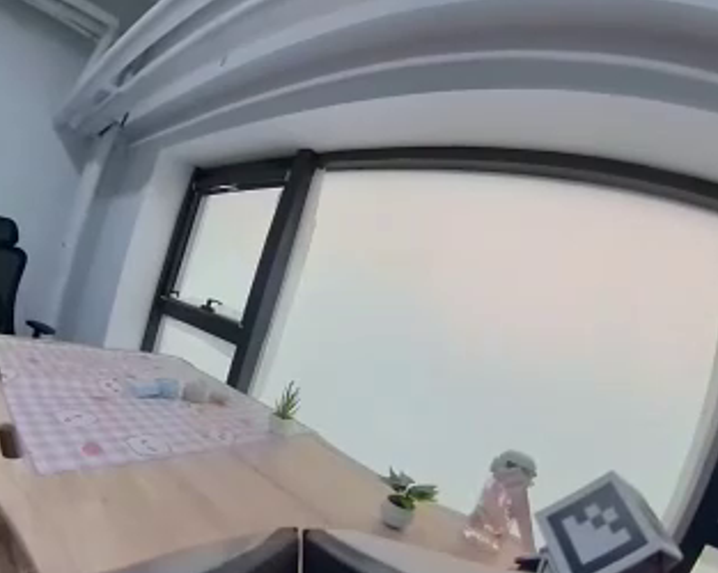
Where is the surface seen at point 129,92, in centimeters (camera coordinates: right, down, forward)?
(-122.5, -116.5, 163.8)

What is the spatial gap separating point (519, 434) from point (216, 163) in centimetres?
207.1

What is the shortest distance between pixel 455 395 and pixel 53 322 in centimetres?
260.3

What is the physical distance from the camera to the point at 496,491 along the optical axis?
1.832 ft

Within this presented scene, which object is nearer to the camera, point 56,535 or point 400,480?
point 56,535

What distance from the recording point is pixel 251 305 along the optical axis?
4.943ft

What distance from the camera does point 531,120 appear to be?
0.996 meters

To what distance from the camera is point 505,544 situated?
52.9 cm

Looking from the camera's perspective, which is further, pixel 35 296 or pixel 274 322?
pixel 35 296

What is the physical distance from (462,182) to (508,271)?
386 mm

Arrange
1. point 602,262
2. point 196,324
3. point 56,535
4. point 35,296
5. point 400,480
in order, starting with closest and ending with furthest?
point 56,535
point 400,480
point 602,262
point 196,324
point 35,296

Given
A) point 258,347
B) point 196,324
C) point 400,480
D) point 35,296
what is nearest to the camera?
point 400,480

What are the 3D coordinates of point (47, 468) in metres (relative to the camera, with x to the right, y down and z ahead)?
(-0.425, 0.236, 0.313)

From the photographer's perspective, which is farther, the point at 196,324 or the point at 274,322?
the point at 196,324

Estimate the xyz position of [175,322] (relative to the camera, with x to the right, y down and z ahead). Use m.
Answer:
(-1.110, 0.188, 1.913)

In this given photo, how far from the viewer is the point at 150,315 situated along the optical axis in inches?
76.57

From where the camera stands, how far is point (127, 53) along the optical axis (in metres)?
1.313

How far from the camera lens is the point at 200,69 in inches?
55.00

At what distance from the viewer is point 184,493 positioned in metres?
0.402

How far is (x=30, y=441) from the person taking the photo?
13.78 inches

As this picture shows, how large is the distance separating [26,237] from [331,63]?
8.093 ft

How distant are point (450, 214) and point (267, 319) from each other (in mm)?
876

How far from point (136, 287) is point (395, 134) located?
1671 mm
